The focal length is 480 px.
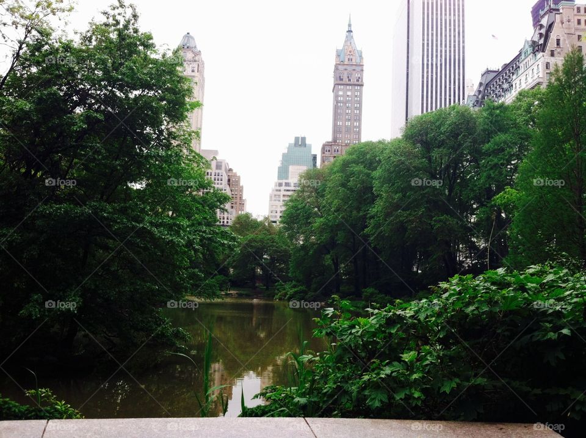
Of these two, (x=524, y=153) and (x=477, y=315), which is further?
(x=524, y=153)

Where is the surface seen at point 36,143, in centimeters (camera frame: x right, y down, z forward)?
(-650, -192, 1222)

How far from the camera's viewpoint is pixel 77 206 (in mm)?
10867

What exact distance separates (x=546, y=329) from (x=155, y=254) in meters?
10.3

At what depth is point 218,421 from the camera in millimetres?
3479

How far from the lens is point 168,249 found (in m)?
12.2

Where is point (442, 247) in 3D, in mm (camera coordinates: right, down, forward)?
(8322, 1566, 26922)

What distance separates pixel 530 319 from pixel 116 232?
9.97m

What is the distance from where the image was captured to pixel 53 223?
424 inches

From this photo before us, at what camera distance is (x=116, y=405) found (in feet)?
28.4

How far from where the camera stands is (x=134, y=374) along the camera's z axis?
1139cm

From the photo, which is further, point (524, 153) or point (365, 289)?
point (365, 289)

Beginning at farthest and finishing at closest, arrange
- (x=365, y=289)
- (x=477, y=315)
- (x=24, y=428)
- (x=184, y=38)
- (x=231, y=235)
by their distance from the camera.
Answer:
1. (x=184, y=38)
2. (x=365, y=289)
3. (x=231, y=235)
4. (x=477, y=315)
5. (x=24, y=428)

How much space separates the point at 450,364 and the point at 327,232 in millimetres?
31470

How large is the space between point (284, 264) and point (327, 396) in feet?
156

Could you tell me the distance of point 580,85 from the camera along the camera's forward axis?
1673 cm

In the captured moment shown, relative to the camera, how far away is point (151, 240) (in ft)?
40.3

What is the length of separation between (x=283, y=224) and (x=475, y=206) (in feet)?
54.4

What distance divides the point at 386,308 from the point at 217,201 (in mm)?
16916

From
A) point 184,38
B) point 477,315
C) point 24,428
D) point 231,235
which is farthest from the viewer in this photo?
point 184,38

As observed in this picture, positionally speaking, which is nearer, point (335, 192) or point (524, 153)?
point (524, 153)

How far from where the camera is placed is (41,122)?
38.2 ft

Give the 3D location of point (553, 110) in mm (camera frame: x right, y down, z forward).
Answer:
(9108, -3801, 16891)
